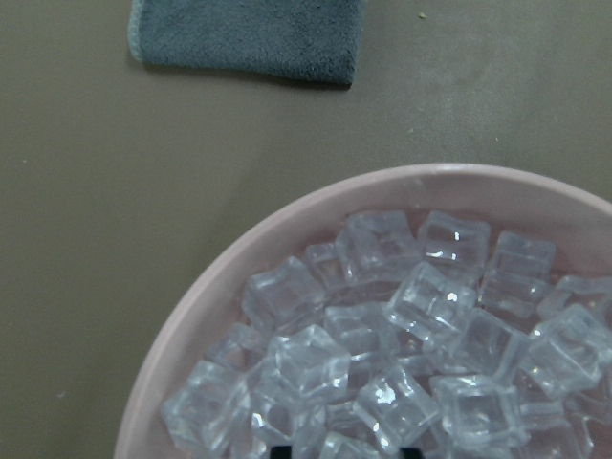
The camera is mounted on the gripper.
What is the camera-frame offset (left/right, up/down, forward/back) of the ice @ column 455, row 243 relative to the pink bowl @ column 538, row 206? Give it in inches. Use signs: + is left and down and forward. (0.8, 0.5, 0.7)
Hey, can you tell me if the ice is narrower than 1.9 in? yes
